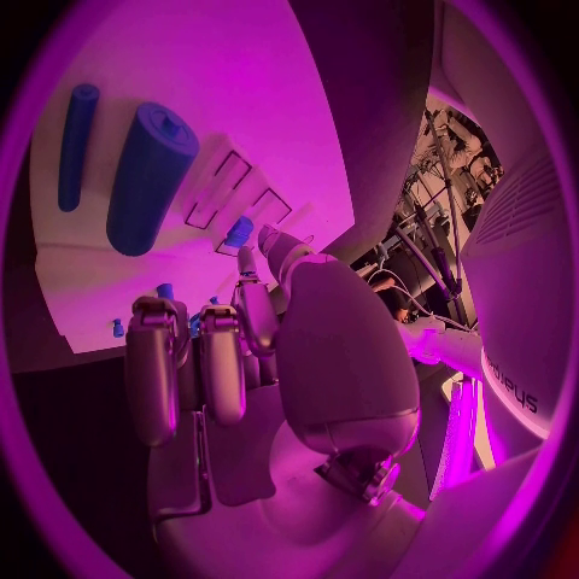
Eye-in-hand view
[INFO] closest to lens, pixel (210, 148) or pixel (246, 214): pixel (210, 148)
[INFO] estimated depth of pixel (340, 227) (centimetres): 27.9
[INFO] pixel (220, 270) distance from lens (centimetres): 20.2
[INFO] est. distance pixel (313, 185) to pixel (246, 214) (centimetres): 7.3
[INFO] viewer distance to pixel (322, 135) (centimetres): 10.8
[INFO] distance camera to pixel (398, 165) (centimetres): 18.8
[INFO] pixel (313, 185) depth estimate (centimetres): 15.5
